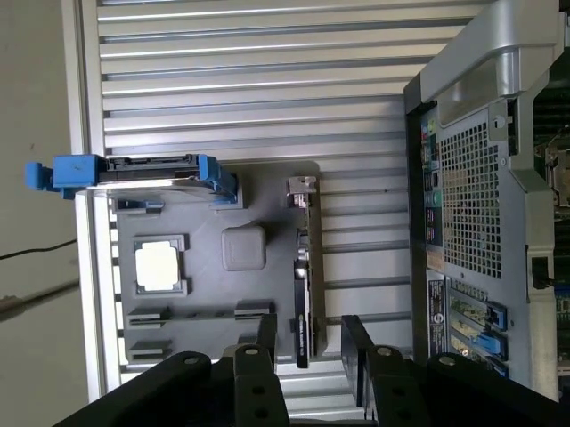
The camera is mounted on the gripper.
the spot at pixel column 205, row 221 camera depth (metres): 0.371
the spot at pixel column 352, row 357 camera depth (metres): 0.126
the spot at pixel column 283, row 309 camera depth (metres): 0.376
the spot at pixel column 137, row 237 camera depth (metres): 0.365
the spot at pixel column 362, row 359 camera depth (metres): 0.116
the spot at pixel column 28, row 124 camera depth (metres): 1.210
